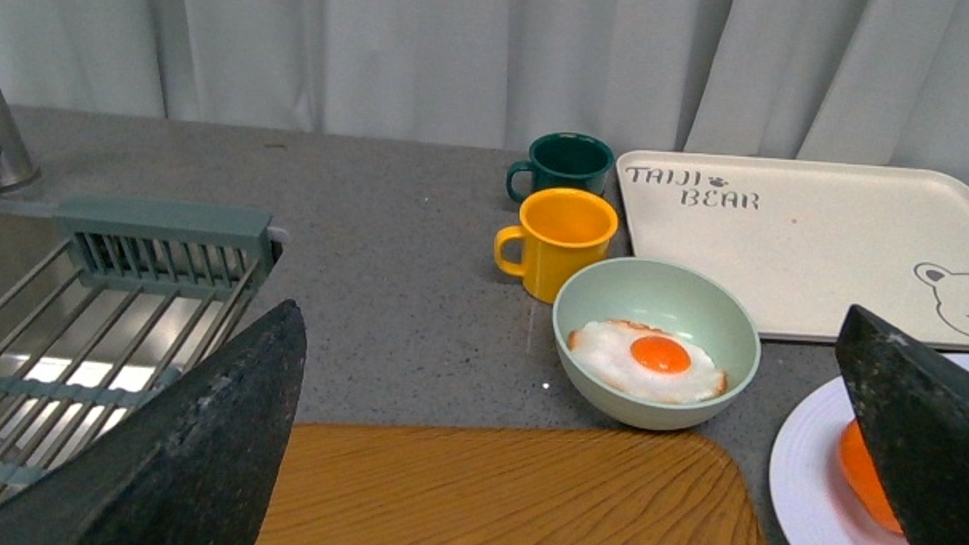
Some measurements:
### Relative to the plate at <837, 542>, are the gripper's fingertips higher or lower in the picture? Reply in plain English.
The gripper's fingertips are higher in the picture.

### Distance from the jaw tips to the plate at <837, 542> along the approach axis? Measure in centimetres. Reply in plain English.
The forward offset of the plate at <837, 542> from the gripper's fingertips along the approach axis is 12.6 centimetres.

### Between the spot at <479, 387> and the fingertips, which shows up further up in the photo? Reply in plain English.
In the photo, the fingertips appear further up.

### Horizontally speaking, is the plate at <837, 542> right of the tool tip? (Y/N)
Y

